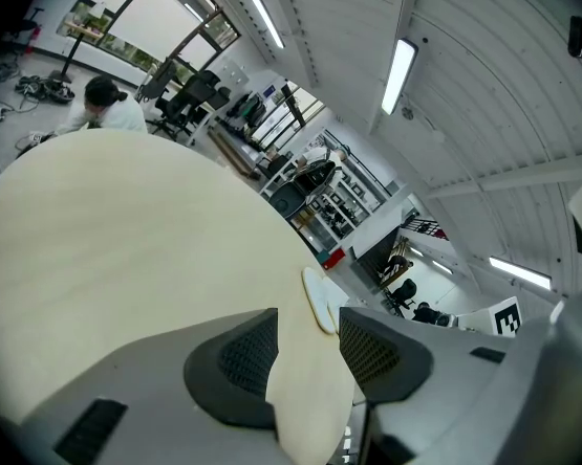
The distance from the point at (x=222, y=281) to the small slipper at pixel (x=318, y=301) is one foot.
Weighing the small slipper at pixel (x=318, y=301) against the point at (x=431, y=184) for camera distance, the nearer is the small slipper at pixel (x=318, y=301).
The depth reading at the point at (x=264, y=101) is fifteen feet.
